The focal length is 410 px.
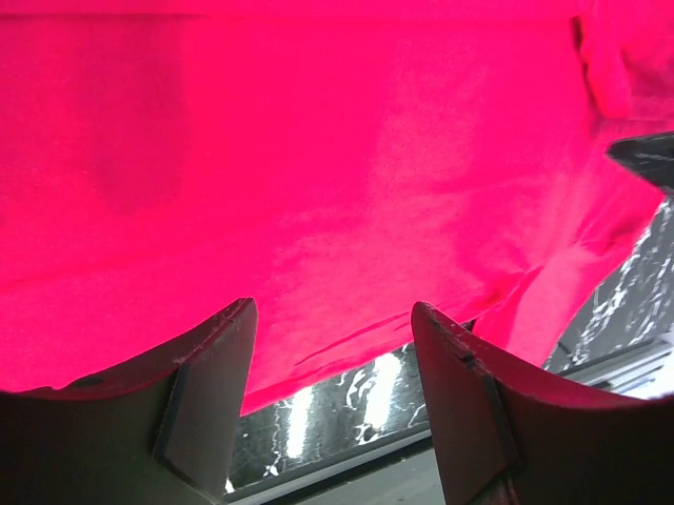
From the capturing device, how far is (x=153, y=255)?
0.188 m

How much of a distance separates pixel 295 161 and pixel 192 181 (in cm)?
5.0

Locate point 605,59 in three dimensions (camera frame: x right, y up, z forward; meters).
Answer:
(0.183, 0.135, 0.278)

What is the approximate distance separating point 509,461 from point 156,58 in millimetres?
173

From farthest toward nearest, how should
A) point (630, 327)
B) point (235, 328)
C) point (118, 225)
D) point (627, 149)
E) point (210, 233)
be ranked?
1. point (630, 327)
2. point (627, 149)
3. point (210, 233)
4. point (118, 225)
5. point (235, 328)

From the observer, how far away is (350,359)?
0.950ft

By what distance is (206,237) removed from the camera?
0.648 ft

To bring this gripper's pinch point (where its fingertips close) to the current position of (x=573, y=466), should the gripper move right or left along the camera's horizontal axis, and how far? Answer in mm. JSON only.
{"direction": "right", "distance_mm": 33}

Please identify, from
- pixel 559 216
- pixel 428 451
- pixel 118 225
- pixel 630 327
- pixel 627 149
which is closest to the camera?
pixel 118 225

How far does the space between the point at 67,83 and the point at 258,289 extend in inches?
4.92

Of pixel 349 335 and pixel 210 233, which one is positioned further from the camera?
pixel 349 335

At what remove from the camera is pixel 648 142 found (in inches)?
10.83

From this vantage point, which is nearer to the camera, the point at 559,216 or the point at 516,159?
the point at 516,159

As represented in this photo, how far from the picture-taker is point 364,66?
7.87 inches

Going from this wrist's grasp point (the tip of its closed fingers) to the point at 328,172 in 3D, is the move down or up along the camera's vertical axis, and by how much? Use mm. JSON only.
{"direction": "up", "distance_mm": 63}

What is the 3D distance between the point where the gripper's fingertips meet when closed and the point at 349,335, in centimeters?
13.3

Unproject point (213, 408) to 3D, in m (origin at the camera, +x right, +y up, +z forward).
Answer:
(-0.031, -0.038, 0.101)

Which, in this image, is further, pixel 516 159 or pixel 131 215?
pixel 516 159

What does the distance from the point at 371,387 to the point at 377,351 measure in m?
0.035

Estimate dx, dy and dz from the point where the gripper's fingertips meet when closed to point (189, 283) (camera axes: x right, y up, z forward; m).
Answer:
(-0.072, 0.006, 0.054)

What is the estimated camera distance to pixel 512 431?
0.216ft

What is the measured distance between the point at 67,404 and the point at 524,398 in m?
0.063

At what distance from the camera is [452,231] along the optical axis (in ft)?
0.935

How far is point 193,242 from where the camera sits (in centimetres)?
19.5

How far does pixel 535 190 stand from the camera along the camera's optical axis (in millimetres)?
312

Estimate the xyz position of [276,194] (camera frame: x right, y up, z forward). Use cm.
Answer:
(-3.1, 3.1, 20.6)
